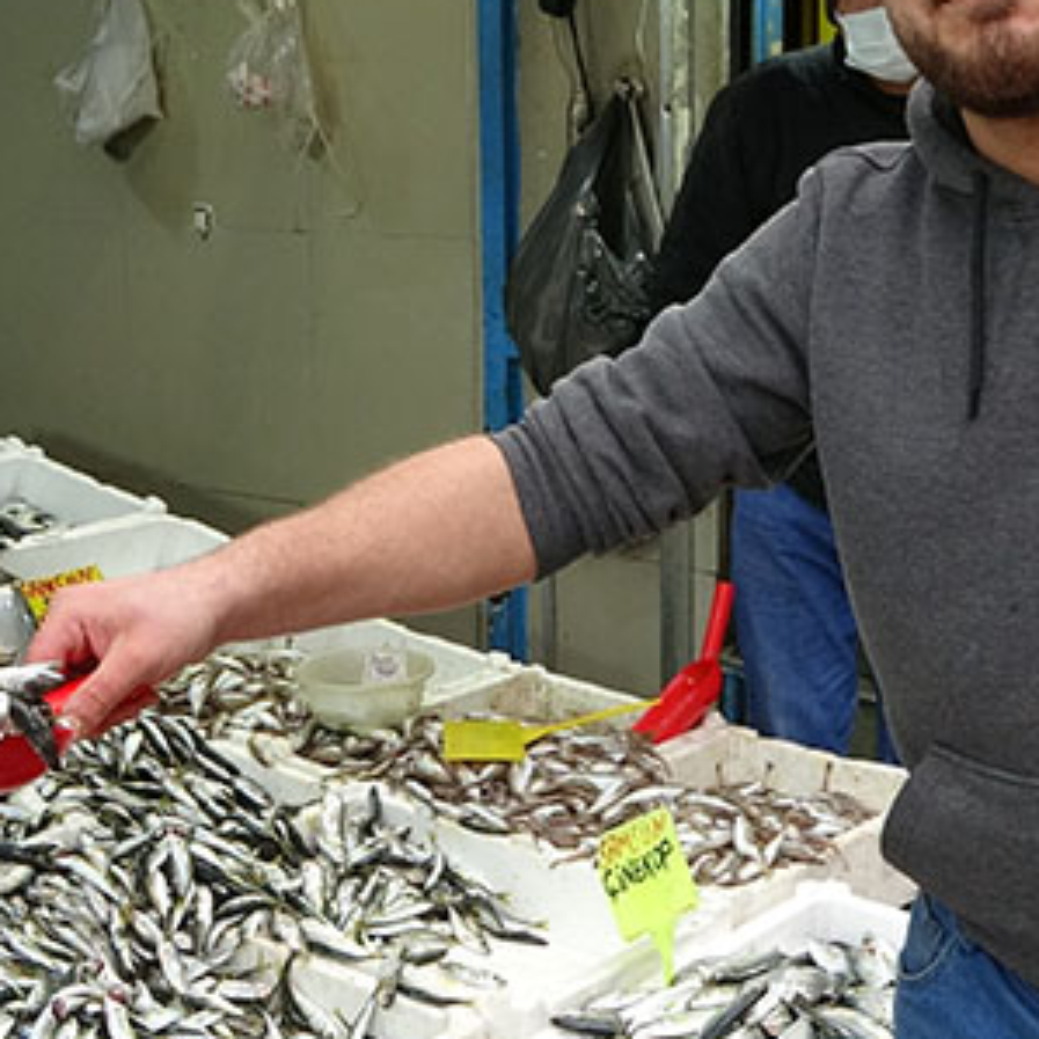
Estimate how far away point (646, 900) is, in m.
2.746
